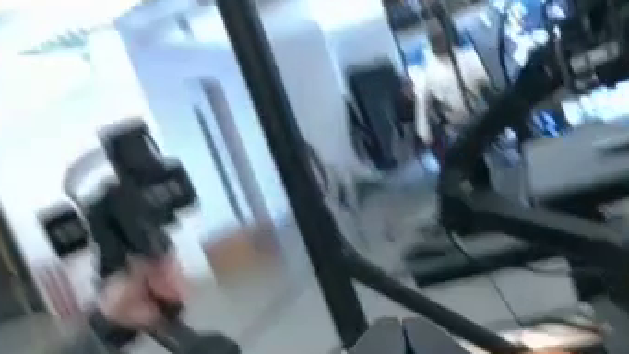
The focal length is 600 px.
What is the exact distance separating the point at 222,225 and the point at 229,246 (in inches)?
6.82

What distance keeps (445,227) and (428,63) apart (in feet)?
12.597

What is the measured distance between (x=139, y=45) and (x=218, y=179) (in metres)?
1.153

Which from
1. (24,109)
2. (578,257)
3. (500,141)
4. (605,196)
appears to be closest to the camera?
(578,257)

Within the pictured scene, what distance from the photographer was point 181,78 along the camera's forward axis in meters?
4.741

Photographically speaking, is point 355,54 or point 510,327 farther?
point 355,54

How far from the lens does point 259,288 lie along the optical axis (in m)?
4.626

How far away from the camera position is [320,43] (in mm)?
4765

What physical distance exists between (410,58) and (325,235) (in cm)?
420.4

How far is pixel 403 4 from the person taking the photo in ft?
15.558

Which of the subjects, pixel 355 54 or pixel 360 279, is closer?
pixel 360 279

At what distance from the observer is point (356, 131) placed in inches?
184.50

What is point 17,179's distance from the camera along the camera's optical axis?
4699 millimetres

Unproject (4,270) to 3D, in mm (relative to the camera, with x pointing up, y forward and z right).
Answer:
(-725, 4693, -2374)

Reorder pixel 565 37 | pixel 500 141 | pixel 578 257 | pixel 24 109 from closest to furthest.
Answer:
pixel 565 37 → pixel 578 257 → pixel 500 141 → pixel 24 109

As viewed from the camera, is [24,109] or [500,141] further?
[24,109]

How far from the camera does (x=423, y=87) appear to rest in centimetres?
448.8

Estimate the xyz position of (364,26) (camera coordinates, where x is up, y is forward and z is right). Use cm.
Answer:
(114.7, 475.8, 39.4)

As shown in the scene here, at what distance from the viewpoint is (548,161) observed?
1.267 meters

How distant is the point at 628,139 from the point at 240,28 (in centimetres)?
86.9

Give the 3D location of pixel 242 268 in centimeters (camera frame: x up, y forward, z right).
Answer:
(-75.7, 493.0, -58.3)

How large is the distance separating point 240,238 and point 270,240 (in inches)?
9.26

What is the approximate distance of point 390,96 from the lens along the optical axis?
4.593m
